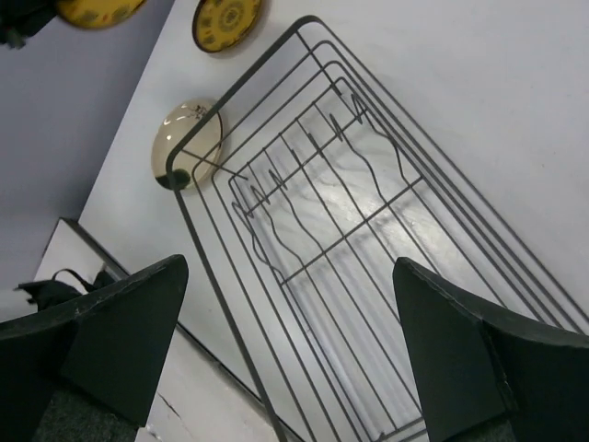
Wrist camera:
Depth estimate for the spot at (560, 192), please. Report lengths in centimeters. about 33.1cm
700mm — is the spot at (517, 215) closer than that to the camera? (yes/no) yes
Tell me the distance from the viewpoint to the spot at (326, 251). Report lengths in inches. about 17.1in
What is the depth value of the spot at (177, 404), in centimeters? about 50.3cm
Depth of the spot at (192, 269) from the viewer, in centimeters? about 54.3cm
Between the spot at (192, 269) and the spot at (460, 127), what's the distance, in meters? about 0.409m
